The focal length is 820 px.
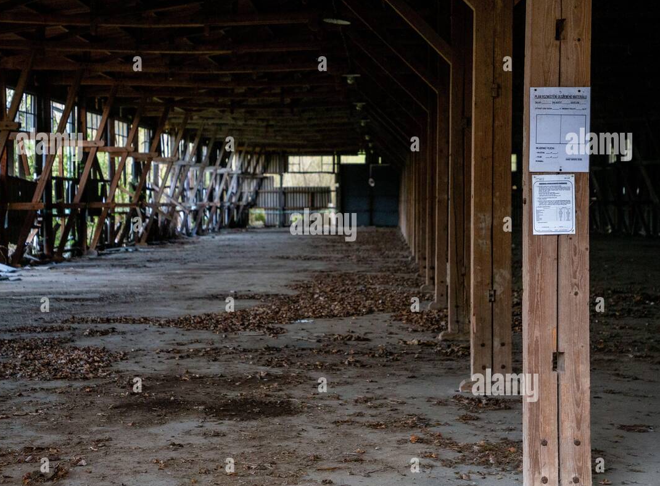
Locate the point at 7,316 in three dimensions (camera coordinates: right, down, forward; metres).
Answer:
(-4.32, 0.98, 10.91)

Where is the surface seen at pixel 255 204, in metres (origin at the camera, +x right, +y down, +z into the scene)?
(-4.51, -2.30, 49.19)

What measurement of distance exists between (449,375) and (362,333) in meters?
2.54

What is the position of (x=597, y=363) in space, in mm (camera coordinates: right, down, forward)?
(2536, 1141, 7765)

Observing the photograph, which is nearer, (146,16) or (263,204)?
(146,16)

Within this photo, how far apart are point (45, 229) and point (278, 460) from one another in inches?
708

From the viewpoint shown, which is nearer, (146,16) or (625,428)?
(625,428)

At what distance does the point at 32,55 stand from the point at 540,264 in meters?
15.5

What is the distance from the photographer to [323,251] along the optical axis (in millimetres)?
26185

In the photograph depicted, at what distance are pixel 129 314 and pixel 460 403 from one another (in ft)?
20.7

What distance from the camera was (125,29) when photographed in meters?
17.9

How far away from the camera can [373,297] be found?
13121 mm

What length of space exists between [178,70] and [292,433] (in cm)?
1563

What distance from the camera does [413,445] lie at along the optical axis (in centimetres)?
514

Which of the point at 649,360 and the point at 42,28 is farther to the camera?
the point at 42,28

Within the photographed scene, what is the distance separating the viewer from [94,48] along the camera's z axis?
1701cm

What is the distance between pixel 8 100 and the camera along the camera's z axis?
779 inches

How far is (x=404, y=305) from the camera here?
12.2 meters

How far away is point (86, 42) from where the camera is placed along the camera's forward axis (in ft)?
56.4

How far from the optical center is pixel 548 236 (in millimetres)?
4014

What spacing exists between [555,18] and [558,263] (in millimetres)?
1187

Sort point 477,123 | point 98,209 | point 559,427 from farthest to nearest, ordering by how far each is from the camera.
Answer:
point 98,209 → point 477,123 → point 559,427

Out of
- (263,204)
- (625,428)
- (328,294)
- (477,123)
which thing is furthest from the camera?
(263,204)
